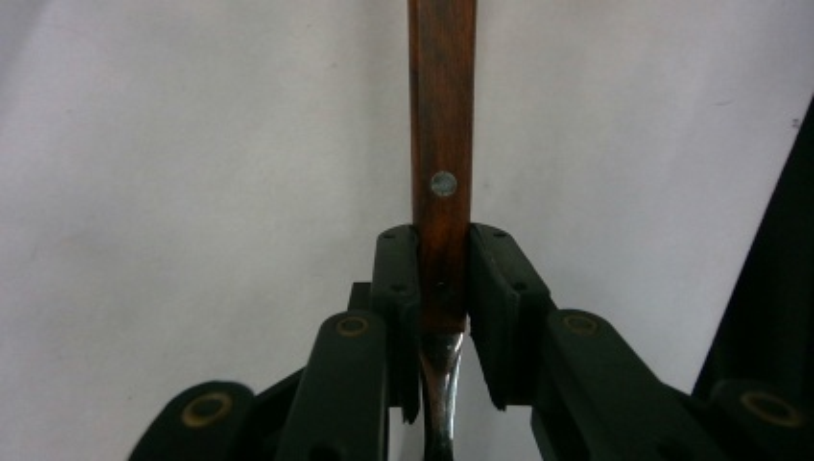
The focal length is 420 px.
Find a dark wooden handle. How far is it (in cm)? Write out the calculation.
Position in the image: (450, 106)
Opposite edges: (413, 166), (471, 166)
Size in the image = 471 - 413 = 58 px
True size ≈ 1.2 cm
Distance = focal length · true size / size in the image = 420 · 1.2 / 58 = 8.7 cm
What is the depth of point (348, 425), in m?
0.049
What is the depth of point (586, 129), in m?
0.128
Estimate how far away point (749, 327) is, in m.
0.136
